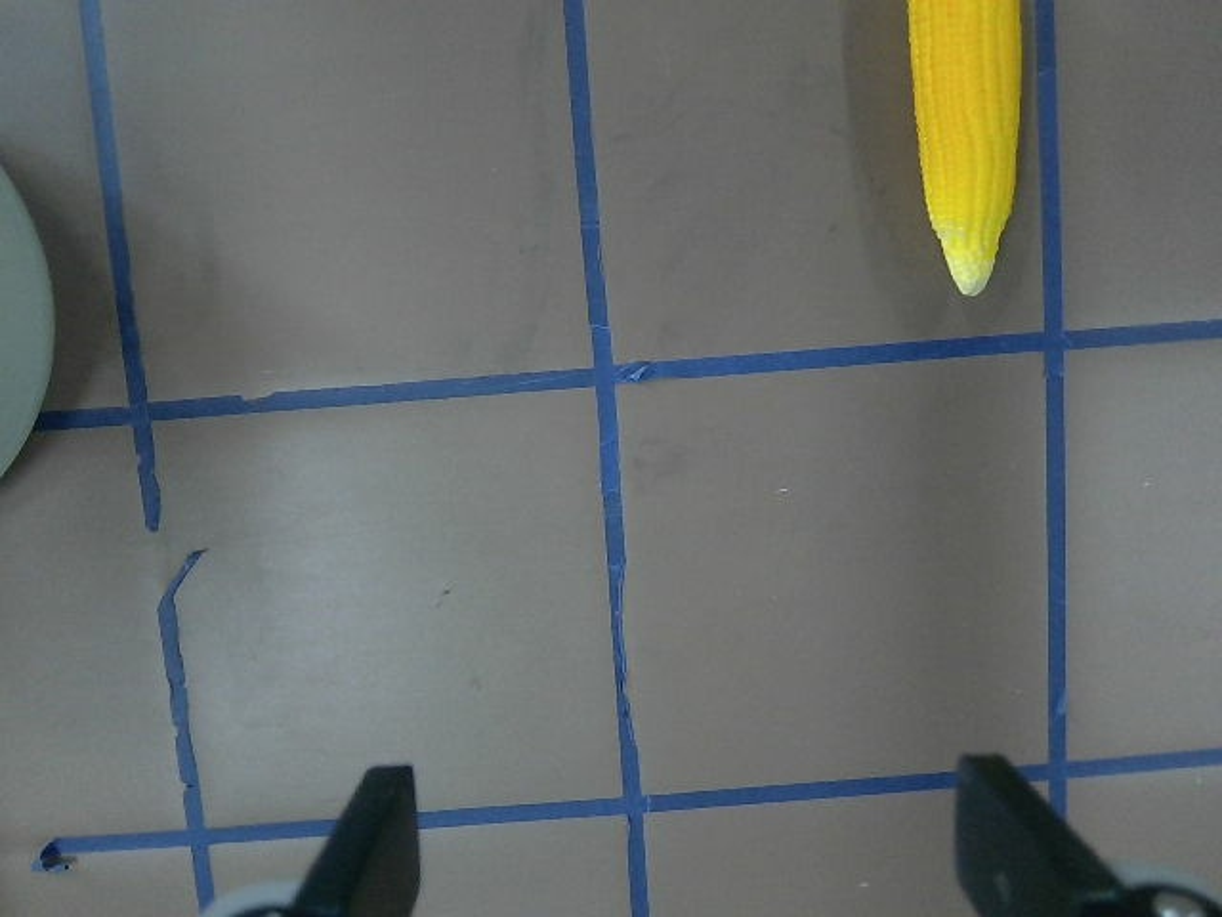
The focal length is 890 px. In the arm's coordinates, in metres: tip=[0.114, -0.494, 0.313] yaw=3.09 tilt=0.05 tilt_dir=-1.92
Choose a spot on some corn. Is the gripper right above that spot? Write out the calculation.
Corn: at (965, 42)
Spot straight below the gripper: (634, 536)
Gap right in the picture ≈ 0.154 m
Gap up in the picture ≈ 0.231 m
Picture right, in the arm's axes = (cos(yaw), sin(yaw)) = (cos(3.09), sin(3.09)) = (-0.999, 0.052)
Picture up, in the arm's axes = (-sin(yaw), cos(yaw)) = (-0.052, -0.999)
Move = gap right * picture right + gap up * picture up = 0.154 * (-0.999, 0.052) + 0.231 * (-0.052, -0.999) = (-0.166, -0.223) m
Goal = tip + move = (0.114, -0.494) + (-0.166, -0.223) = (-0.052, -0.717) m
Distance to move = sqrt((-0.166)^2 + (-0.223)^2) = 0.278 m
Lined up (within 0.02 m)? 0.278 >= 0.02, so no
